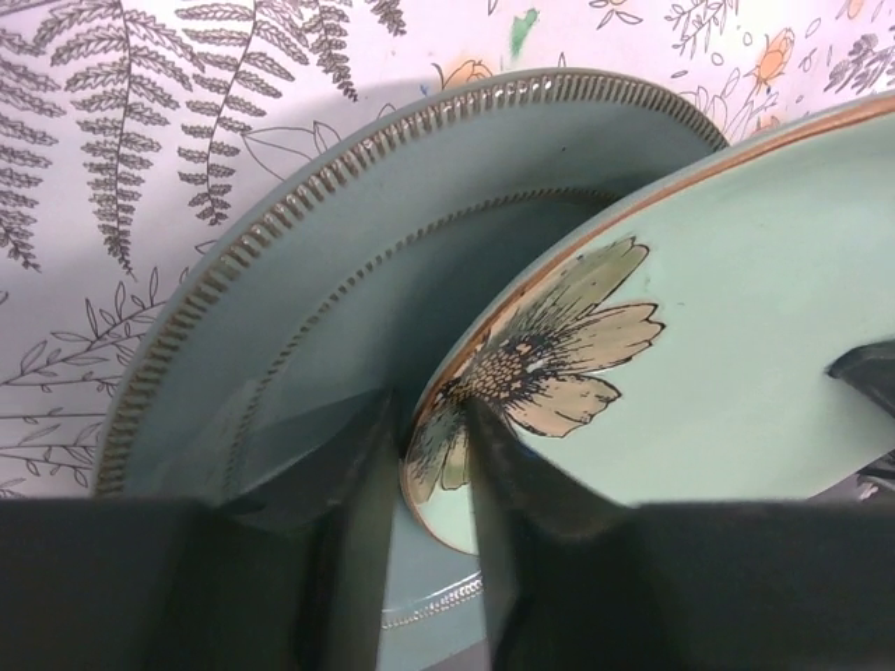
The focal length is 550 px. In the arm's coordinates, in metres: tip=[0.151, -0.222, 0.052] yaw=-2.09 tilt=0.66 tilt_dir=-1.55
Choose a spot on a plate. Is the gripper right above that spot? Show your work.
Plate: at (657, 355)
Going straight down, the gripper lands at: (431, 406)
Offset right in the picture ≈ 0.067 m
Offset up in the picture ≈ 0.003 m
Picture right, in the arm's axes = (cos(yaw), sin(yaw)) = (cos(-2.09), sin(-2.09)) = (-0.496, -0.868)
Picture up, in the arm's axes = (-sin(yaw), cos(yaw)) = (0.868, -0.496)
Move = offset right · picture right + offset up · picture up = 0.067 · (-0.496, -0.868) + 0.003 · (0.868, -0.496) = (-0.031, -0.060) m
Target = tip + move = (0.151, -0.222) + (-0.031, -0.060) = (0.120, -0.282) m
Distance to move = √((-0.031)² + (-0.060)²) = 0.068 m
Lined up (within 0.02 m)? 0.068 ≥ 0.02, so no
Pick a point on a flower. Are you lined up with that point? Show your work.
Flower: at (536, 362)
Going straight down, the gripper lands at: (431, 406)
Offset right in the picture ≈ 0.028 m
Offset up in the picture ≈ 0.009 m
Picture right, in the arm's axes = (cos(yaw), sin(yaw)) = (cos(-2.09), sin(-2.09)) = (-0.496, -0.868)
Picture up, in the arm's axes = (-sin(yaw), cos(yaw)) = (0.868, -0.496)
Move = offset right · picture right + offset up · picture up = 0.028 · (-0.496, -0.868) + 0.009 · (0.868, -0.496) = (-0.006, -0.029) m
Target = tip + move = (0.151, -0.222) + (-0.006, -0.029) = (0.145, -0.251) m
Distance to move = √((-0.006)² + (-0.029)²) = 0.030 m
Lined up (within 0.02 m)? 0.030 ≥ 0.02, so no
